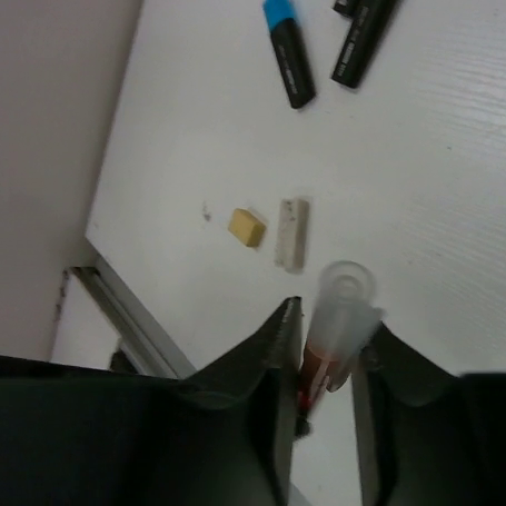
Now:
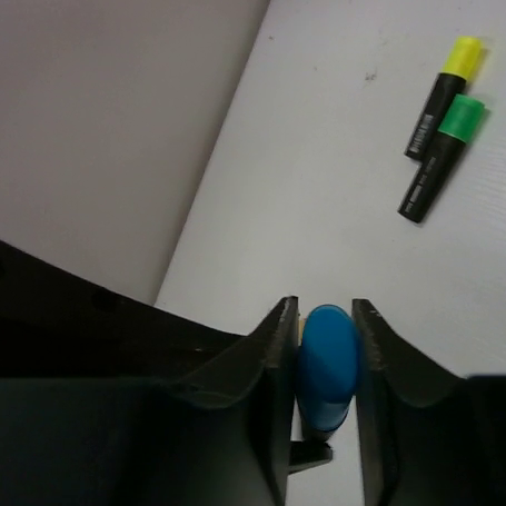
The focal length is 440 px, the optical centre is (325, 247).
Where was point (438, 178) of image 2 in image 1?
[373, 32]
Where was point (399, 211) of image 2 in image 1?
[332, 77]
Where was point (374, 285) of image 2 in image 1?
[308, 163]
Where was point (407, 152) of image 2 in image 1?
[335, 6]
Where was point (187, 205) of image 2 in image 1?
[112, 106]
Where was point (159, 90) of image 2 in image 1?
out of view
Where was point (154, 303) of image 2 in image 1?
[87, 218]
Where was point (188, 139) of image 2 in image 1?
[103, 27]
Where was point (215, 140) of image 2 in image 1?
[135, 29]
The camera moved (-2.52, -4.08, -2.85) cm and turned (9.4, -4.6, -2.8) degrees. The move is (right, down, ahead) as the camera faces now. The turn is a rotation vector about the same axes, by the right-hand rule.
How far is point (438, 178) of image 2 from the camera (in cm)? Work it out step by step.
In image 1: (373, 32)
Lens distortion: small
With the camera's turn undone = (373, 32) rotated by (-9.4, 4.6, 2.8) degrees = (413, 117)
Shift in y = 117 − 178 = -61 px
Pixels from centre = 117 − 247 = -130 px
Depth = (focal length × move down − pixels from centre × move ahead) ÷ shift = (440 × (-4.08) − (-130) × (-2.85)) ÷ (-61) = (-1795.2 − 370.5) ÷ (-61) = -2165.7 ÷ (-61) = 35.5 cm
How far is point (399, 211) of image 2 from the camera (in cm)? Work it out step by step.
In image 1: (332, 77)
Lens distortion: small
With the camera's turn undone = (332, 77) rotated by (-9.4, 4.6, 2.8) degrees = (373, 156)
Shift in y = 156 − 211 = -55 px
Pixels from centre = 156 − 247 = -91 px
Depth = (focal length × move down − pixels from centre × move ahead) ÷ shift = (440 × (-4.08) − (-91) × (-2.85)) ÷ (-55) = (-1795.2 − 259.35) ÷ (-55) = -2054.55 ÷ (-55) = 37.4 cm
